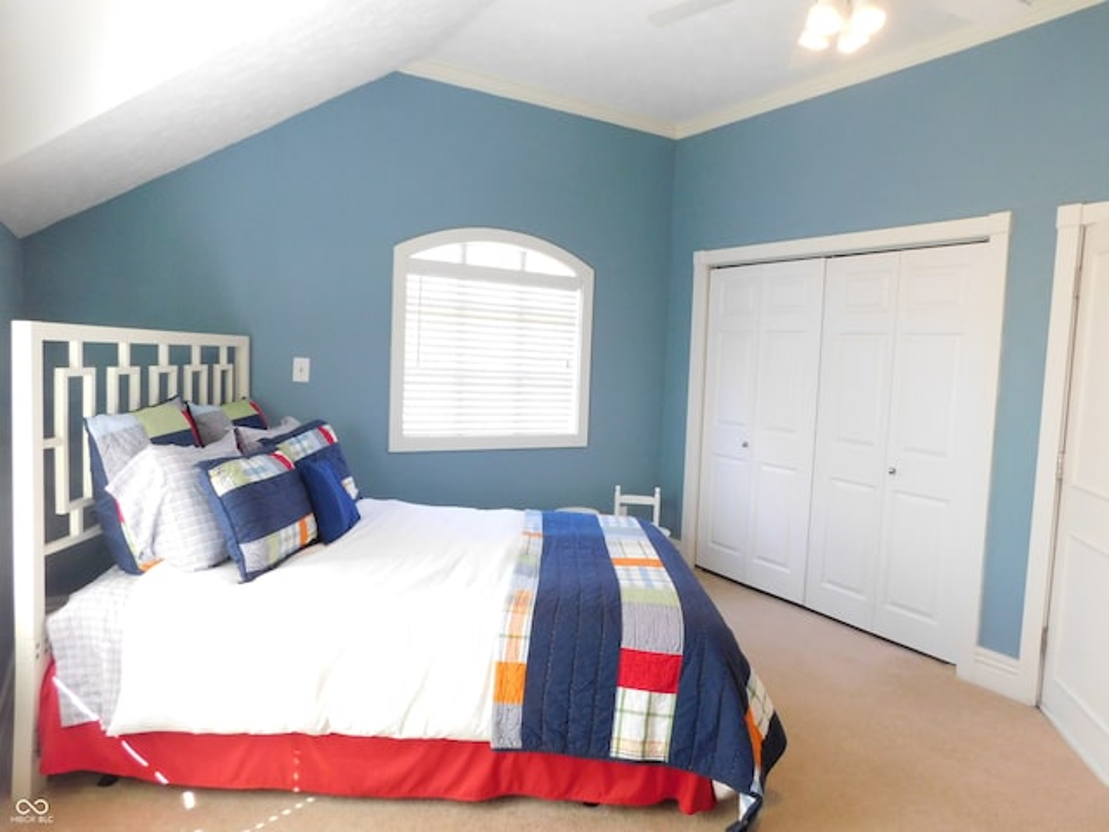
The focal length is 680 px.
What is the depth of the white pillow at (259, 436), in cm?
260.5
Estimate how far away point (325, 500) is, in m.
2.373
